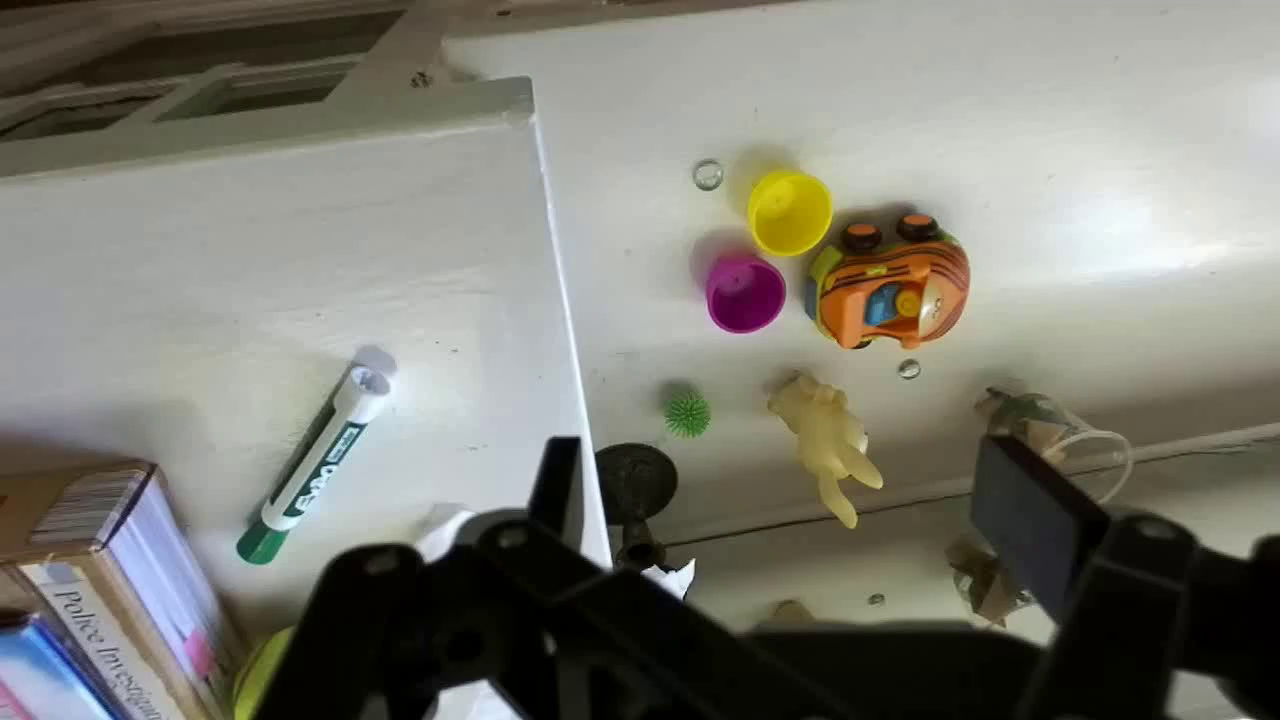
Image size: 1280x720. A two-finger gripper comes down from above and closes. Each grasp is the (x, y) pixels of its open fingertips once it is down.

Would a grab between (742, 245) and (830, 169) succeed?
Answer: Yes

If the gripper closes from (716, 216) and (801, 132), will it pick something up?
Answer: No

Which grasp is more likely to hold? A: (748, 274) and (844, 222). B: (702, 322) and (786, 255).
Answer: B

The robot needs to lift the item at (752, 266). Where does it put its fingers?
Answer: [[695, 313], [787, 260]]

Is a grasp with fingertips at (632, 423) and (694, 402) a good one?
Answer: No

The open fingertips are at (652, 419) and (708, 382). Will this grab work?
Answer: Yes

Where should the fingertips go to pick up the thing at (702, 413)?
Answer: [[653, 417], [716, 397]]

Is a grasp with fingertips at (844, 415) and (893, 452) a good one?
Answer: No

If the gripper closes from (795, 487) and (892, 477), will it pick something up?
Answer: Yes

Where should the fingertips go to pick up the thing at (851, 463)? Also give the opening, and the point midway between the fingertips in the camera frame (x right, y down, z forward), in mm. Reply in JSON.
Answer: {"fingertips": [[804, 479], [886, 478]], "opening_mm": 68, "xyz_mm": [156, 88, 564]}

